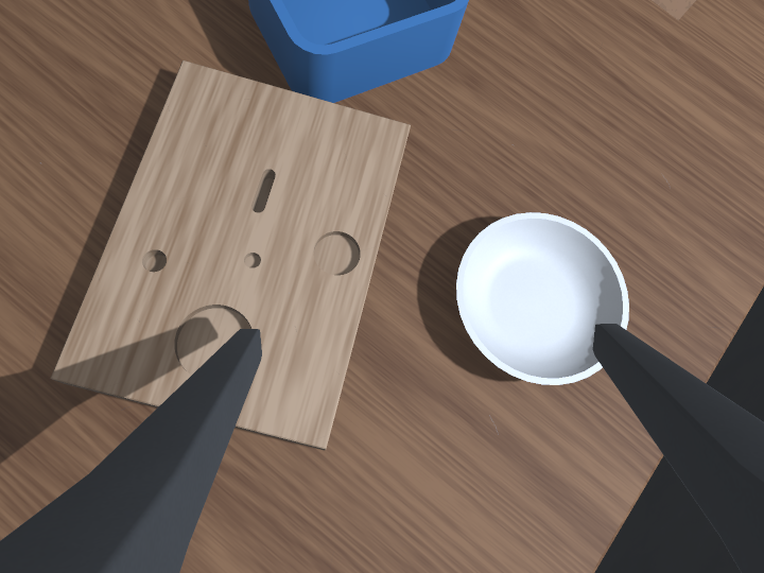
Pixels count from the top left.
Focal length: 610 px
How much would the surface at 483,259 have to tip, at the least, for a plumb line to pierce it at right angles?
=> About 43°.
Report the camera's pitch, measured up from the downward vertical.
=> About 18°.
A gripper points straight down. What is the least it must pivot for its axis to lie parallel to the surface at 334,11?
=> About 90°.
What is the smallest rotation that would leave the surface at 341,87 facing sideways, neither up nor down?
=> About 0°.
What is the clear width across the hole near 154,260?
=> About 1cm.
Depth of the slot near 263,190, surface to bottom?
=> About 1cm.
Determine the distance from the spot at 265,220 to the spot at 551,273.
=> About 14cm.
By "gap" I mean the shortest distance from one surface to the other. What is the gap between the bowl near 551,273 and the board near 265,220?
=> About 4cm.
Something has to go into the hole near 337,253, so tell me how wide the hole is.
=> About 2cm.
